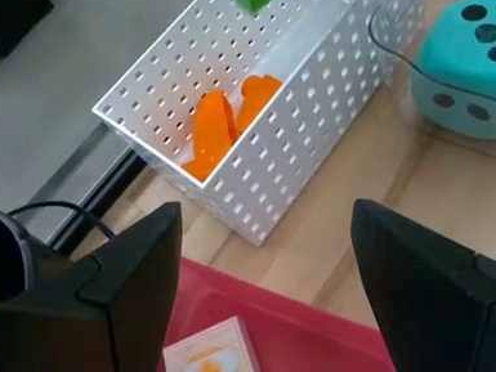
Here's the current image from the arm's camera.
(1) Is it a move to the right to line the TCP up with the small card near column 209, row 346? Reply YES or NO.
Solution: NO
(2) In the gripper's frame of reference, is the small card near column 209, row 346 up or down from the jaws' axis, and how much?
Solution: 192 millimetres down
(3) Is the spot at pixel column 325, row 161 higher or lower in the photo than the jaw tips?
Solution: higher
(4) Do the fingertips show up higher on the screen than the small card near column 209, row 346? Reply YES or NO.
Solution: YES
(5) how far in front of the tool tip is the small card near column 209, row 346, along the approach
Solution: 142 millimetres
